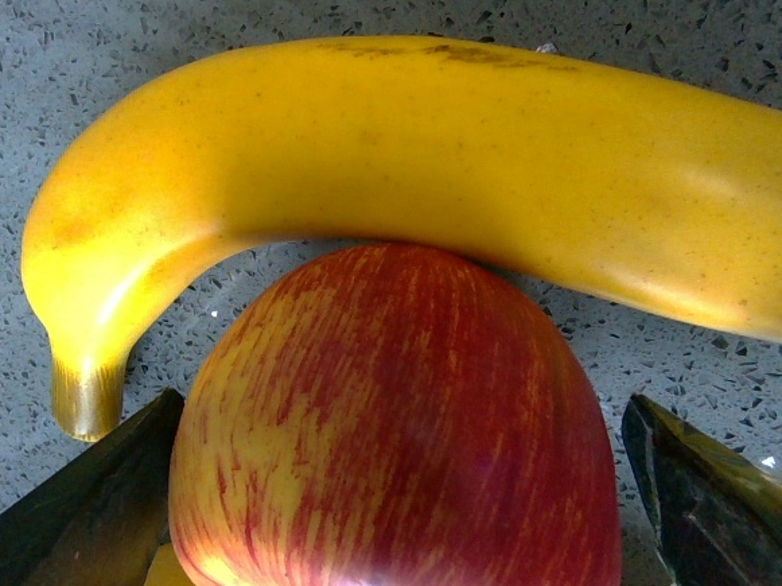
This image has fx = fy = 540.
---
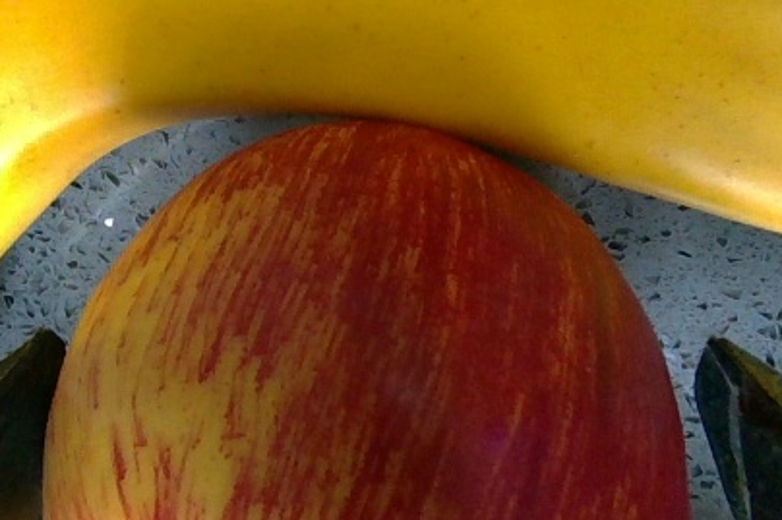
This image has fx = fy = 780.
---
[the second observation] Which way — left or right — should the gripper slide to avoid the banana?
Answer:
Left
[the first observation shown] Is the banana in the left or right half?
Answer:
Right
